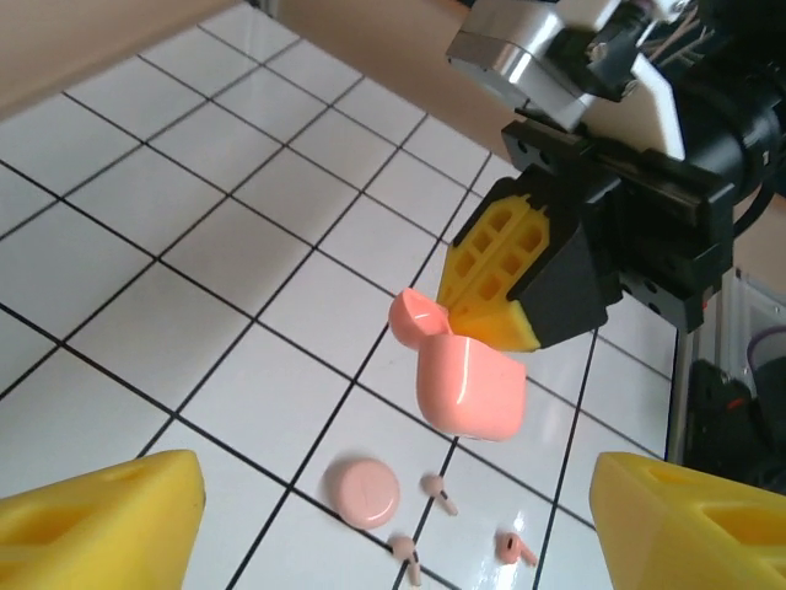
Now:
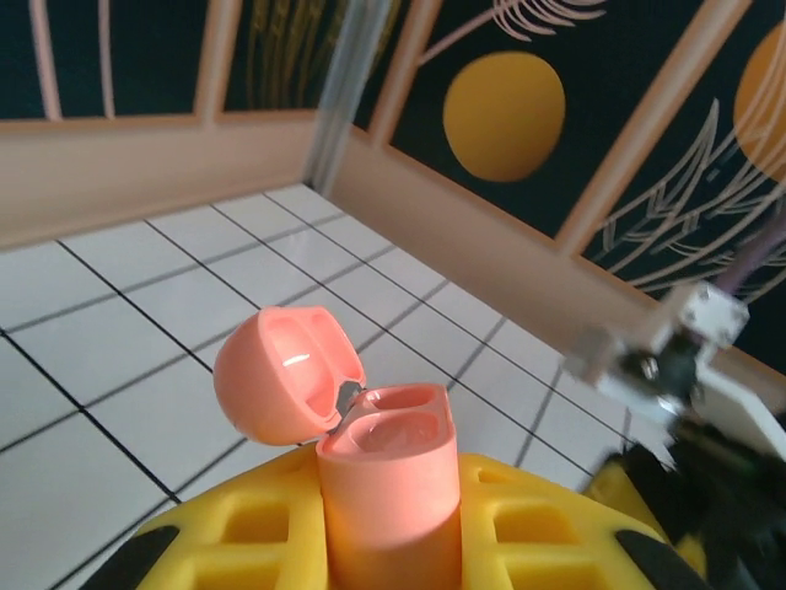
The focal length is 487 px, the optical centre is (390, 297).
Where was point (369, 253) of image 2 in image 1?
[335, 93]
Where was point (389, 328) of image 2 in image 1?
[366, 189]
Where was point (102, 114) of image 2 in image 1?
out of view
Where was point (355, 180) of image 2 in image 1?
out of view
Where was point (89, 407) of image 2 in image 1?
[67, 339]
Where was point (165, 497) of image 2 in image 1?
[167, 417]
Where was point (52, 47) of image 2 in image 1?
out of view
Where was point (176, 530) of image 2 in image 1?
on the gripper
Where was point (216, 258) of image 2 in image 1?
[160, 131]
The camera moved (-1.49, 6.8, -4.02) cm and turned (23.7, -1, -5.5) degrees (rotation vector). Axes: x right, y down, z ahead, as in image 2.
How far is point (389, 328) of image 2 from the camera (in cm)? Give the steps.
Same point in image 1: (366, 189)
Lens distortion: small
Corrected for the turn = (366, 189) rotated by (-23.7, 1, 5.5) degrees = (375, 392)
Shift in y = 392 - 328 = 64 px
Pixels from centre = 392 - 297 = 95 px
Depth = (focal length * move down - pixels from centre * move ahead) / shift = (487 * 6.8 - 95 * (-4.02)) / 64 = (3311.6 - (-381.9)) / 64 = 3693.5 / 64 = 57.7 cm
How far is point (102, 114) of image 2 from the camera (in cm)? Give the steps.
Same point in image 1: out of view, so can't triangulate
Depth: about 49.5 cm
